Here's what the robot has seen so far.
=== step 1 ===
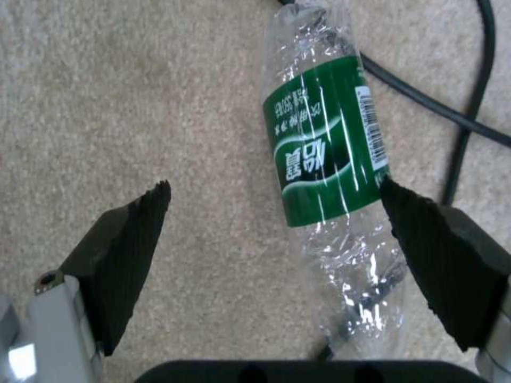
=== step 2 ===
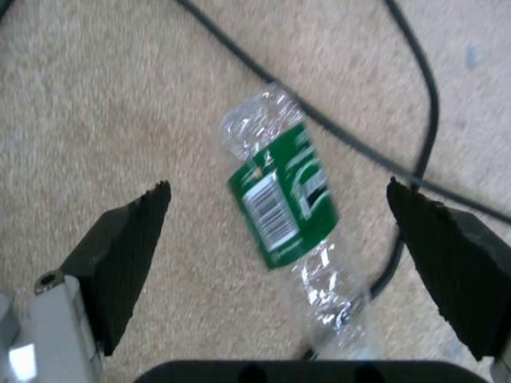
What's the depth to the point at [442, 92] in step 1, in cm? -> Its depth is about 19.1 cm.
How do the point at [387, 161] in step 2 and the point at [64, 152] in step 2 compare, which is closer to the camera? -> The point at [64, 152] in step 2 is the nearer one.
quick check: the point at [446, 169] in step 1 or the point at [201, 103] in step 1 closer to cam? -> The point at [201, 103] in step 1 is the nearer one.
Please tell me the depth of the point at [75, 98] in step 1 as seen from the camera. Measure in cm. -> Roughly 15.2 cm.
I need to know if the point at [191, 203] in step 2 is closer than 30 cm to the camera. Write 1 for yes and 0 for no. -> 1
